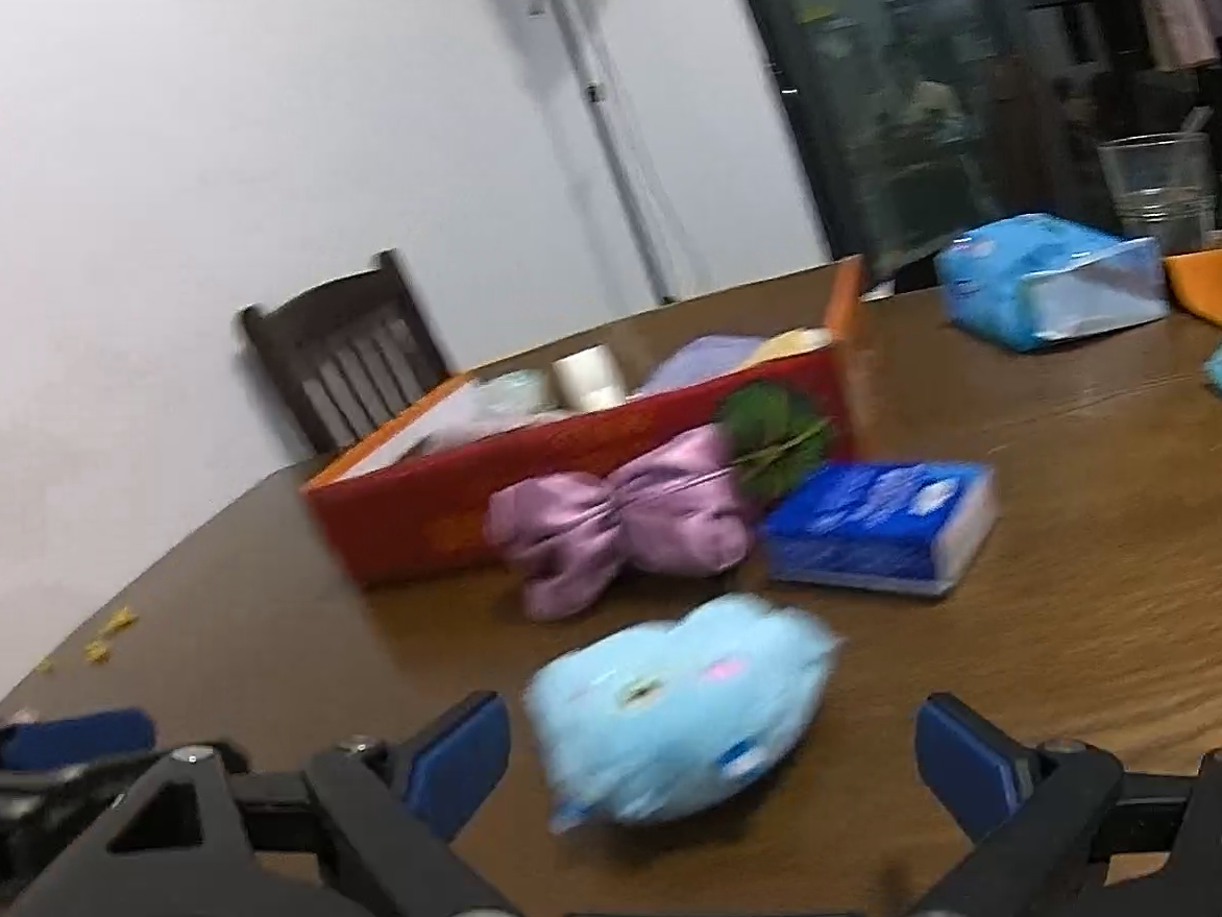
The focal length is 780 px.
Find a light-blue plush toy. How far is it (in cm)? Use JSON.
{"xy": [676, 707], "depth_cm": 18.9}
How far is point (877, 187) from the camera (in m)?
1.88
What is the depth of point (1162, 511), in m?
0.26
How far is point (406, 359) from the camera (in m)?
1.25
